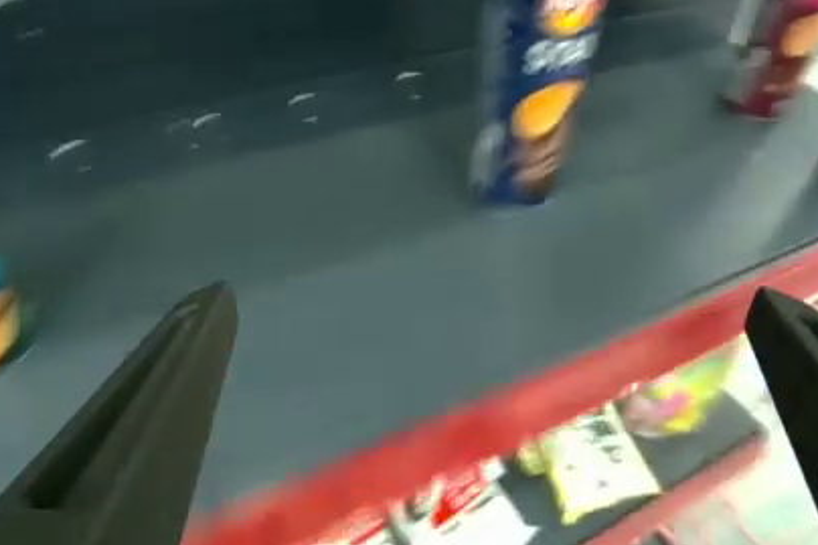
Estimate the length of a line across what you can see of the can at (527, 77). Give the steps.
Actual span ≈ 7.0 cm
Opposite edges: (484, 68), (584, 90)
Span in the image = √((584 - 484)² + (90 - 68)²) = 102 px
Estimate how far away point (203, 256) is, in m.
0.432
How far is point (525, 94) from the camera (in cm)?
43.7
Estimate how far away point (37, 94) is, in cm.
42.1
